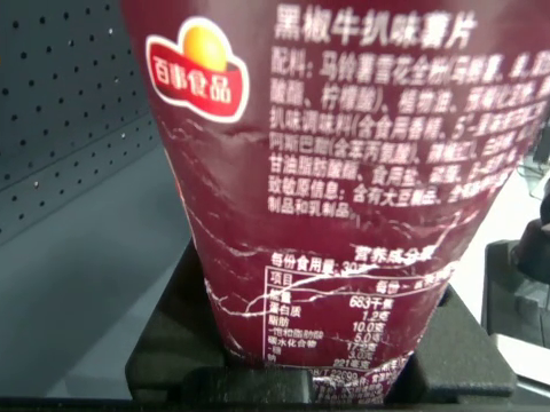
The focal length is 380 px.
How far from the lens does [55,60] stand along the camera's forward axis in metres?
0.34

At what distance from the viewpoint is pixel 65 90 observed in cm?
36.6

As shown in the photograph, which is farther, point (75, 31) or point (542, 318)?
point (542, 318)

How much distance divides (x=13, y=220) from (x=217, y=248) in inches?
15.24

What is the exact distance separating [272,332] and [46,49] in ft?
1.24

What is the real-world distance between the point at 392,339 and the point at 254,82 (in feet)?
0.16

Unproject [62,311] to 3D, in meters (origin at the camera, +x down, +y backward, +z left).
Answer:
(0.090, -0.313, 0.179)

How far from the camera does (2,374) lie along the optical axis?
0.27 meters

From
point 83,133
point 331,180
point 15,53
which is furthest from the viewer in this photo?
point 83,133

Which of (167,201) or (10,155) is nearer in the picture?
(10,155)

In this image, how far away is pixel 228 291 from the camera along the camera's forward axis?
6.1 centimetres

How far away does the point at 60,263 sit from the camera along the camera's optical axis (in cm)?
35.2

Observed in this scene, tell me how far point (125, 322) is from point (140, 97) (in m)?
0.28

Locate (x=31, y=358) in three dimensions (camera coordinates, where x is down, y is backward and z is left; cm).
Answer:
(11.6, -27.9, 18.4)

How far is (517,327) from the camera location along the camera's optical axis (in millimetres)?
447

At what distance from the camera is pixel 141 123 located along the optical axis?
49.6 centimetres

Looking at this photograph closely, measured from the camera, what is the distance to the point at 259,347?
2.65 inches

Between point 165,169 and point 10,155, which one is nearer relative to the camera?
point 10,155

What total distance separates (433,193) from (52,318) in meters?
0.34

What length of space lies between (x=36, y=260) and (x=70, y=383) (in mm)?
135

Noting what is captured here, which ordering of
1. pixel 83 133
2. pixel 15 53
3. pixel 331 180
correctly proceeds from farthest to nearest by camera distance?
pixel 83 133 > pixel 15 53 > pixel 331 180

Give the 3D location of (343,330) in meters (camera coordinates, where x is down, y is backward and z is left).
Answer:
(0.020, -0.061, -0.011)

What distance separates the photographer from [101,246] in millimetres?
379
